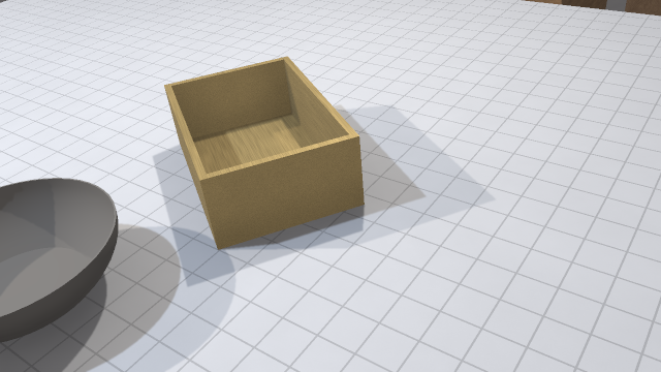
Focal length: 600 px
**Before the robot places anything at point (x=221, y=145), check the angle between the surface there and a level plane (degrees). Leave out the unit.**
0

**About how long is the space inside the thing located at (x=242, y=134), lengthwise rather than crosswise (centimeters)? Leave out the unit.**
14.9

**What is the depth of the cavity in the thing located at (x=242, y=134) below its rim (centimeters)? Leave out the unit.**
5.3

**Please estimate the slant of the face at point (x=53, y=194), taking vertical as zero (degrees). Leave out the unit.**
21

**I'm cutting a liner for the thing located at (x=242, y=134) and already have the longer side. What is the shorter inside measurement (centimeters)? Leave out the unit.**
9.9

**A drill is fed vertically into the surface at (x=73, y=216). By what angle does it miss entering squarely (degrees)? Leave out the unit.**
50

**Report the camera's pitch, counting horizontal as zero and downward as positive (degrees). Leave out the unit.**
35

